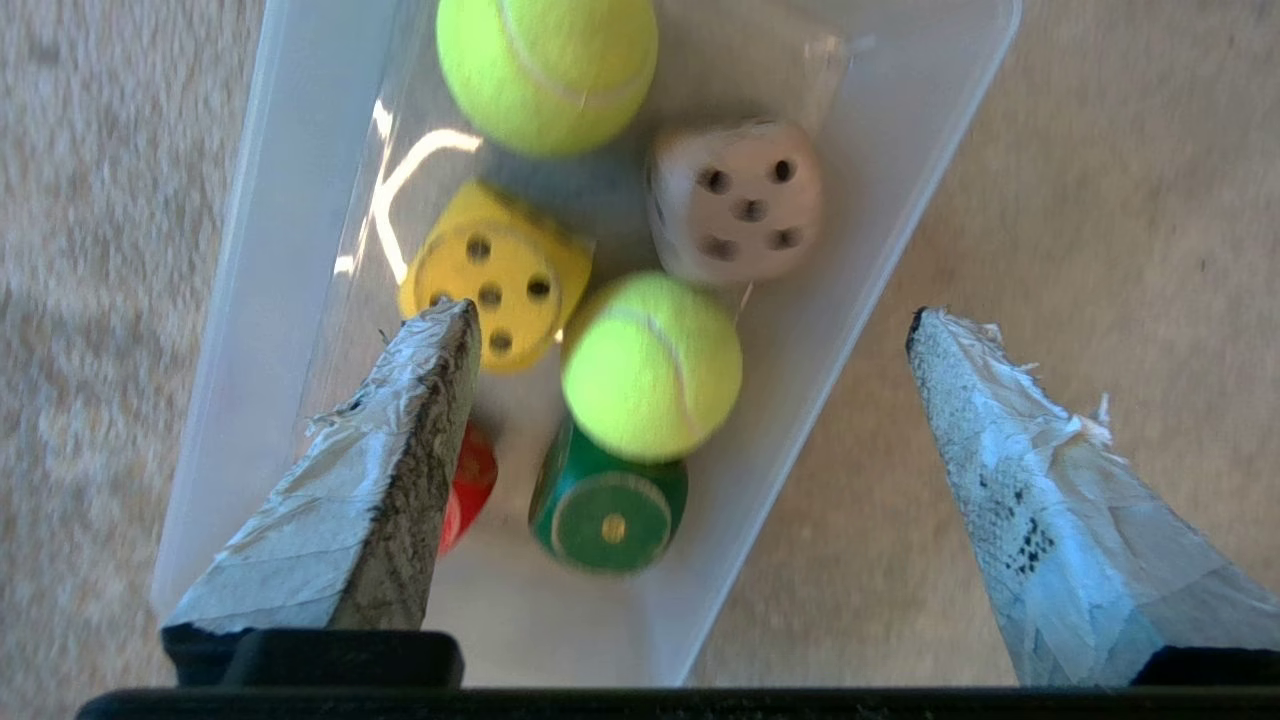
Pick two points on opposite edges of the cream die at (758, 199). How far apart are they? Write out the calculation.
Physical span ≈ 5.9 cm
Endpoints: (650, 210), (823, 194)
Apparent span = √((823 − 650)² + (210 − 194)²) = 174 px
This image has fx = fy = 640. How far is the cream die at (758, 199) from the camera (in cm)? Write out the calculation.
Distance = focal length × physical span / apparent span = 640 × 5.9 / 174 = 21.7 cm
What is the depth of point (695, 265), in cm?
21.9
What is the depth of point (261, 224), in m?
0.234
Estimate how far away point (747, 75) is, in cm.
23.4
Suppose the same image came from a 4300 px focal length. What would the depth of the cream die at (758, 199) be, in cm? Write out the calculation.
Distance = focal length × physical span / apparent span = 4300 × 5.9 / 174 = 145.8 cm
